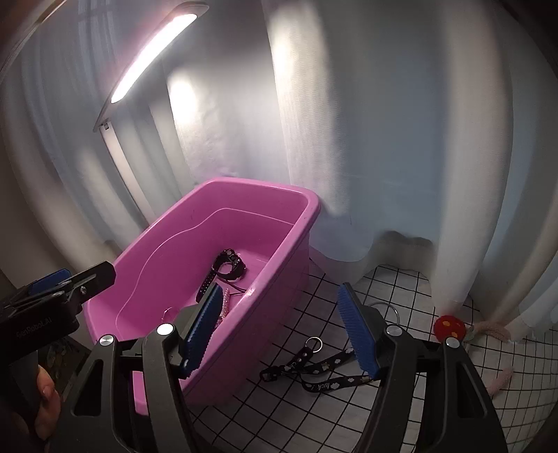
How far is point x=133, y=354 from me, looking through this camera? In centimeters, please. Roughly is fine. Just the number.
6
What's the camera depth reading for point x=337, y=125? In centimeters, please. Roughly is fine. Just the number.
20
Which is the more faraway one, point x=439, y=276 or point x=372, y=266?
point x=372, y=266
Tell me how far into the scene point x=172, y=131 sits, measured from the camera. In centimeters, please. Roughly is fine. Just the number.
40
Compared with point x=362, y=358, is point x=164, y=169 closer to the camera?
no
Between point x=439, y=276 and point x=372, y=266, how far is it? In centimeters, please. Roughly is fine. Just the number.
15
